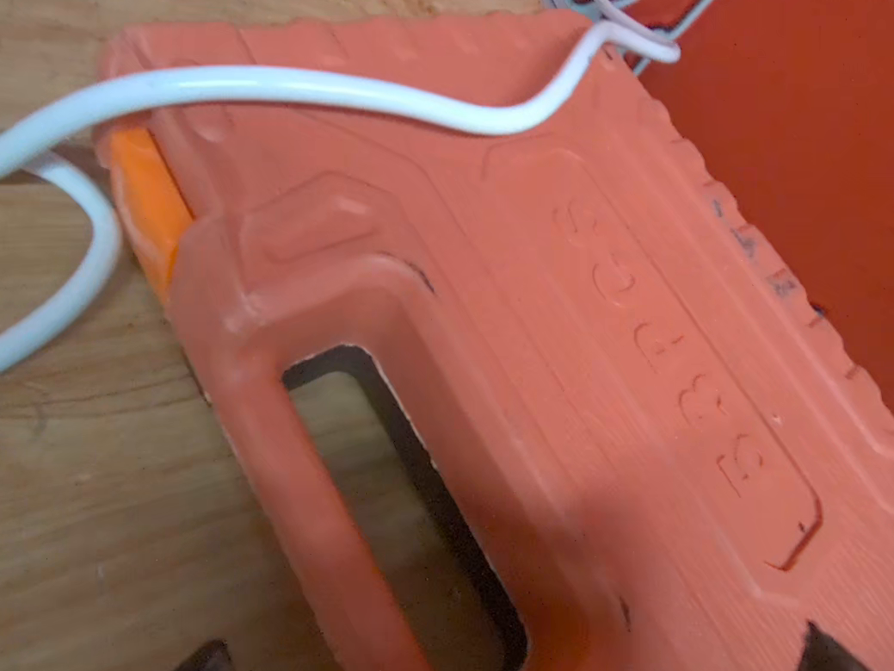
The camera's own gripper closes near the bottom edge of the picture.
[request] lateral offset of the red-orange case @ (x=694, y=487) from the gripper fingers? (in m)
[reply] 0.047 right
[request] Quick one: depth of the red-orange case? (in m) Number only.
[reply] 0.158
